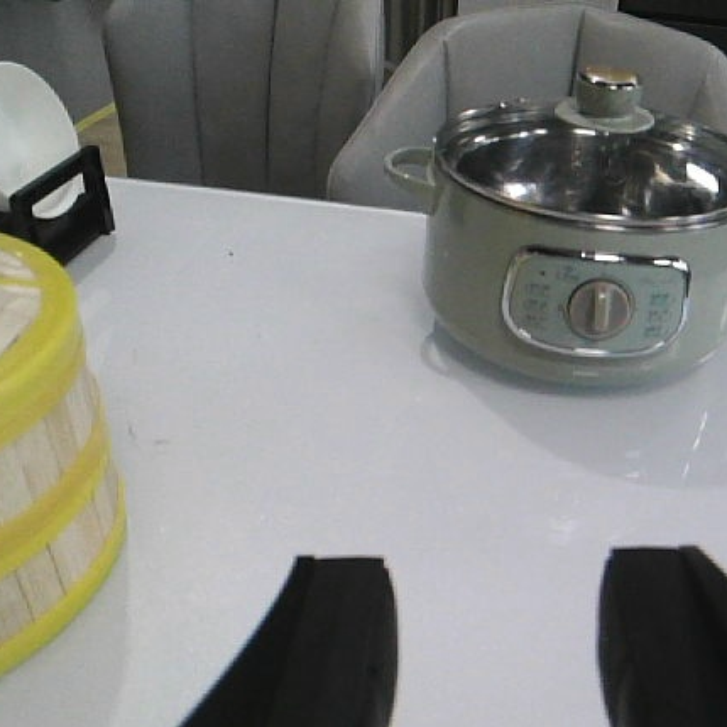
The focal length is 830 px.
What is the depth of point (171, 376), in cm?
58.6
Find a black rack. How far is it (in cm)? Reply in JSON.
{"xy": [63, 235], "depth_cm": 68.8}
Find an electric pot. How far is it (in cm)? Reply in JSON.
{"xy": [597, 224], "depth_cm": 51.4}
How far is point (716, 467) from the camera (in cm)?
55.0
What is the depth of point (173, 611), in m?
0.422
